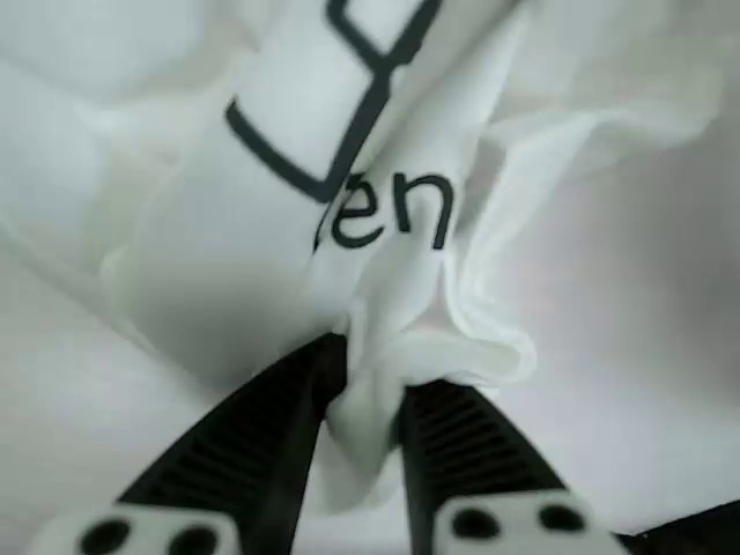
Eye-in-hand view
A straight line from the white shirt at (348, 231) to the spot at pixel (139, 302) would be 3 inches long.
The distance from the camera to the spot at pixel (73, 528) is 3 inches.
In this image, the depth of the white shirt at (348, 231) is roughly 6 inches.
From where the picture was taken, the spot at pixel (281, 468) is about 4 inches away.
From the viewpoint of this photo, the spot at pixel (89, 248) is 6 inches away.
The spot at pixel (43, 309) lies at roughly 6 inches from the camera.
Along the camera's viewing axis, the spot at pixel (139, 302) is 6 inches out.
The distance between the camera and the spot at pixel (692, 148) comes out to 5 inches.
